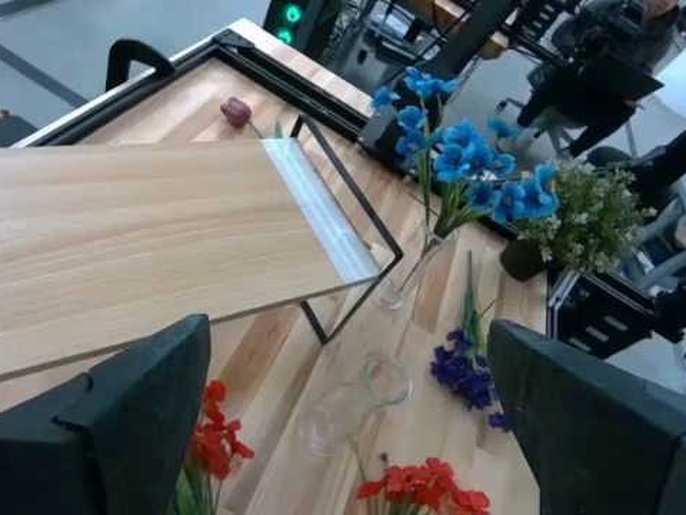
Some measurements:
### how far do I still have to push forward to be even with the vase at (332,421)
301 mm in the pointing direction.

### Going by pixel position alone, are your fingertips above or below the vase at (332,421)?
In the shot, the fingertips are above the vase at (332,421).

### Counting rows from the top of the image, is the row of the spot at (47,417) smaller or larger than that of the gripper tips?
The row number is larger for the spot at (47,417).

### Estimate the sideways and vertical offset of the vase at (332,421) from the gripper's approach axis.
Move the gripper 7 mm right and 267 mm down.

